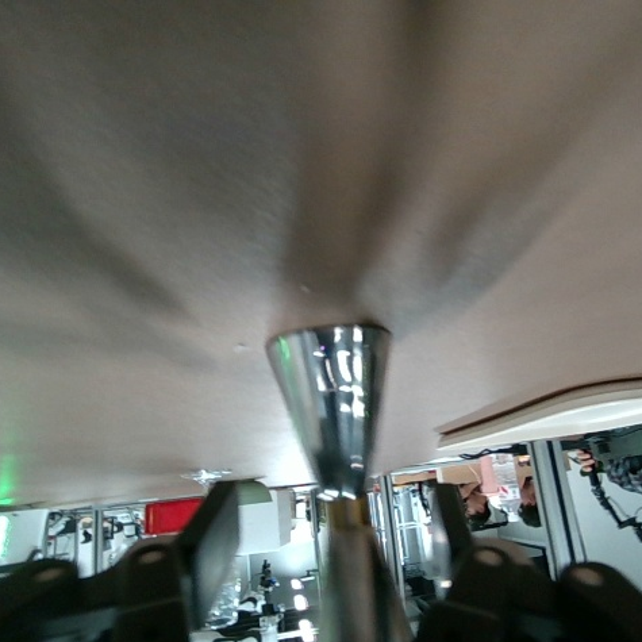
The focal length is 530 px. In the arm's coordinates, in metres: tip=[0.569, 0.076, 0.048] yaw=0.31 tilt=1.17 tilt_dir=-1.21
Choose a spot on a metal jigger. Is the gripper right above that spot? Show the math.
Metal jigger: pixel (331, 406)
Going straight down, the gripper lands at: (313, 353)
Gap right in the image ≈ 0.006 m
Gap up in the image ≈ 0.025 m, after correcting for the viewing angle (in raw pixels, the point is below the landing spot)
Image right, in the arm's axes = (cos(yaw), sin(yaw)) = (cos(0.31), sin(0.31)) = (0.952, 0.305)
Image up, in the arm's axes = (-sin(yaw), cos(yaw)) = (-0.305, 0.952)
Move = gap right · image right + gap up · image up = 0.006 · (0.952, 0.305) + 0.025 · (-0.305, 0.952) = (-0.002, 0.026) m
New position = tip + move = (0.569, 0.076) + (-0.002, 0.026) = (0.567, 0.102) m
Distance to move = √((-0.002)² + 0.026²) = 0.026 m
Lined up (within 0.02 m)? 0.026 ≥ 0.02, so no
